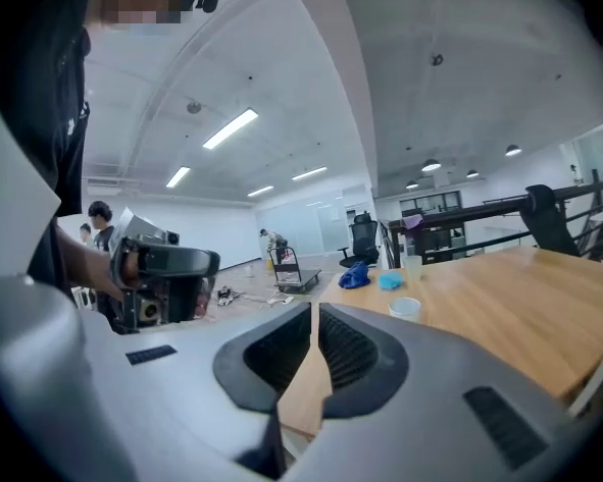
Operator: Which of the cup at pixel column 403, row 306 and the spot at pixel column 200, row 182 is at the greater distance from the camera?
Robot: the spot at pixel column 200, row 182
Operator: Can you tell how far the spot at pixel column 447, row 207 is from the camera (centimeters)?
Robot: 452.1cm
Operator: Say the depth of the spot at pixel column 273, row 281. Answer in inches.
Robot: 139.2in
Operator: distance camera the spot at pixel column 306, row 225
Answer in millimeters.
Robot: 6139mm
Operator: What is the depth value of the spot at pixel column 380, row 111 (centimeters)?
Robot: 236.7cm
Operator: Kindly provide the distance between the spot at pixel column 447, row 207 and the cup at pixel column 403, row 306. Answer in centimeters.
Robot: 713.2cm
